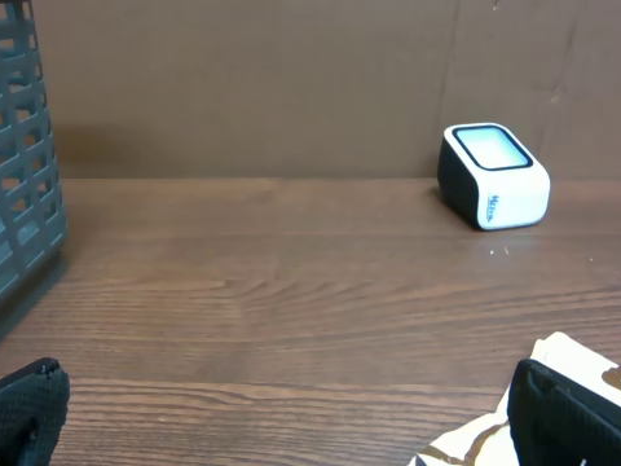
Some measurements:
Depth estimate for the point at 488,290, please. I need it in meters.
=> 0.396 meters
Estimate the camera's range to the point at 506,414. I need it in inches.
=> 3.6 inches
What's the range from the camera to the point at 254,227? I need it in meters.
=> 0.492 meters
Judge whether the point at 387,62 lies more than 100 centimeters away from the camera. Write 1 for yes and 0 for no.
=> 0
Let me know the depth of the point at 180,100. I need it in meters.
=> 0.577 meters
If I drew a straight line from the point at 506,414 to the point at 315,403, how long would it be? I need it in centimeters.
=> 21.1 centimeters
